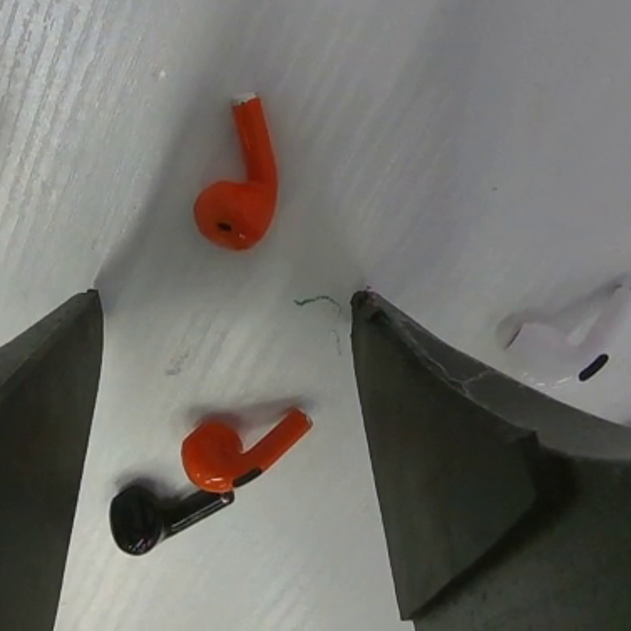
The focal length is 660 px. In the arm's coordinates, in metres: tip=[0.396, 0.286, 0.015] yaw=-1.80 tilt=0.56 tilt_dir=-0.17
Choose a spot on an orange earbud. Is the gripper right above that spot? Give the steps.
Orange earbud: pixel (231, 211)
Going straight down, the gripper lands at: (226, 300)
Error right in the picture ≈ 0.002 m
Error up in the picture ≈ 0.025 m
Picture right, in the arm's axes = (cos(yaw), sin(yaw)) = (cos(-1.80), sin(-1.80)) = (-0.227, -0.974)
Picture up, in the arm's axes = (-sin(yaw), cos(yaw)) = (0.974, -0.227)
Move = error right × picture right + error up × picture up = 0.002 × (-0.227, -0.974) + 0.025 × (0.974, -0.227) = (0.024, -0.008) m
Goal = tip + move = (0.396, 0.286) + (0.024, -0.008) = (0.420, 0.278) m
Distance to move = √(0.024² + (-0.008)²) = 0.025 m
Lined up (within 0.02 m)? 0.025 ≥ 0.02, so no
